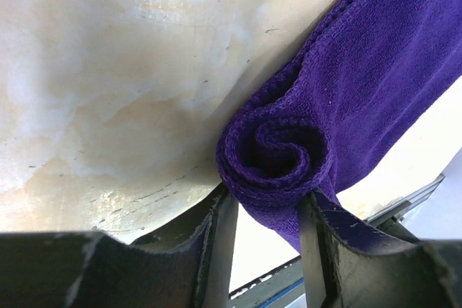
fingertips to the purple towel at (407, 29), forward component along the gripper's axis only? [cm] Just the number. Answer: 6.0
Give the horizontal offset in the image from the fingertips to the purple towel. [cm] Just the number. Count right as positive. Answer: +7.2
